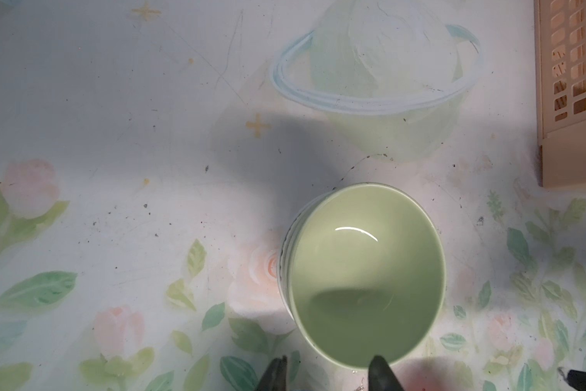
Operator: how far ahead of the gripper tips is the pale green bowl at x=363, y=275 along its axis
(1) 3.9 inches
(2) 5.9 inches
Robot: (2)
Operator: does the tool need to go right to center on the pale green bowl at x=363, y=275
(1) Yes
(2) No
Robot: (1)
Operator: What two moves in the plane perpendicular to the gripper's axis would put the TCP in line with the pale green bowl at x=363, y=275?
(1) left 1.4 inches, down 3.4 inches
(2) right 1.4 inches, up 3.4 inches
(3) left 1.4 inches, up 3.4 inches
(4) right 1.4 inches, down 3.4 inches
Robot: (4)
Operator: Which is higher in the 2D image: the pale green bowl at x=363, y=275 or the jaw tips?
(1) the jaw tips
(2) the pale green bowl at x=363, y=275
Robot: (2)
